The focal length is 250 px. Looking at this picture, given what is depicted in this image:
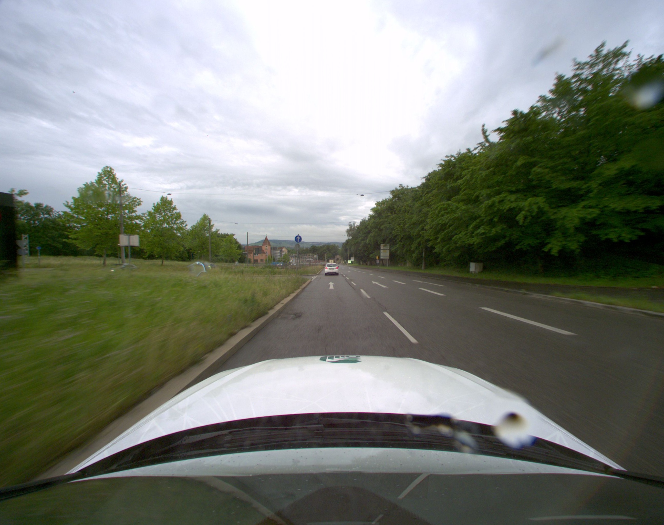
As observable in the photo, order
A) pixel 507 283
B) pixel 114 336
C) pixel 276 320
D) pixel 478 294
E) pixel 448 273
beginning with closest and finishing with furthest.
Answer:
pixel 114 336 → pixel 276 320 → pixel 478 294 → pixel 507 283 → pixel 448 273

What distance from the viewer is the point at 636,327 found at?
537 centimetres

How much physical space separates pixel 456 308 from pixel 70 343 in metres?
8.63

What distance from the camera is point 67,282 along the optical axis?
274 inches

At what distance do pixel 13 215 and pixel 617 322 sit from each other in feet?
52.9

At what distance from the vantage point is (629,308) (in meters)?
6.84

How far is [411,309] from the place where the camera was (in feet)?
25.8

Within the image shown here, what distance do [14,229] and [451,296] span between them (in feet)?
48.3

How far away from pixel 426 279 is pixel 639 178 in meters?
13.3

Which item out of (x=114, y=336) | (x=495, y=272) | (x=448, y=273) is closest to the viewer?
(x=114, y=336)

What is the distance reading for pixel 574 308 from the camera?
7.49 m

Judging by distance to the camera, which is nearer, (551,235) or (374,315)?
(374,315)

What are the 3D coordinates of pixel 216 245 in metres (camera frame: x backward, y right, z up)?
(-62.82, -30.31, 3.78)

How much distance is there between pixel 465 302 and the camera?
8815 mm

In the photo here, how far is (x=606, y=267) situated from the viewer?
13.6 m

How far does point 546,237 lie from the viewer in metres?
14.4

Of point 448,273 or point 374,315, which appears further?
point 448,273

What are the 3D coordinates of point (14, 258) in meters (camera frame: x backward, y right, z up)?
(-7.26, -9.41, 0.09)

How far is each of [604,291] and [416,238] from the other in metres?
23.5

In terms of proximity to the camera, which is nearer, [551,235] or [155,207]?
[551,235]

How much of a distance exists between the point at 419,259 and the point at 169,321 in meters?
38.7

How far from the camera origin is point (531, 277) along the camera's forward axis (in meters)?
14.4

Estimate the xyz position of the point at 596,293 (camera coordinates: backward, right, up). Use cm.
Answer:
(-923, 966, -117)
